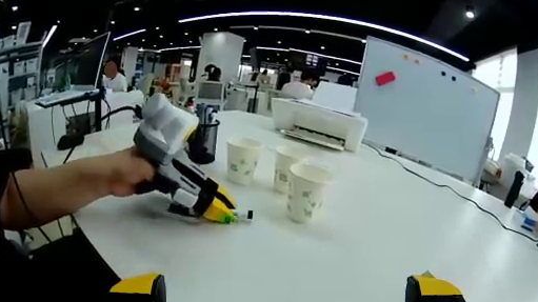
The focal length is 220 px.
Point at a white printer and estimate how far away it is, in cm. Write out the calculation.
Pixel: (318, 121)
Edges: (273, 112), (364, 136)
Span in the image = sqrt((364 - 273)^2 + (136 - 112)^2) = 94 px
Real span: about 41.5 cm
Distance = focal length * real span / span in the image = 220 * 41.5 / 94 = 97.1 cm
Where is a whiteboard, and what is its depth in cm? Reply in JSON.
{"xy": [426, 103], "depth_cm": 100.0}
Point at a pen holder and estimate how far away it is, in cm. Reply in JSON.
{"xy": [203, 139], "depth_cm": 48.4}
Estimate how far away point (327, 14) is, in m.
3.289
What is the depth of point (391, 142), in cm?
114.6
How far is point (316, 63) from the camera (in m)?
3.055
